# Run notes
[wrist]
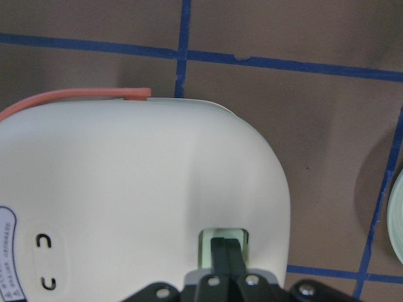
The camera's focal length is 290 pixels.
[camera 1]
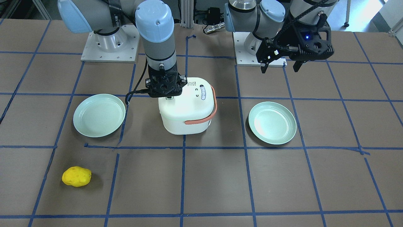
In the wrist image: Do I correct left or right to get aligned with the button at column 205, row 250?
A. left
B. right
A
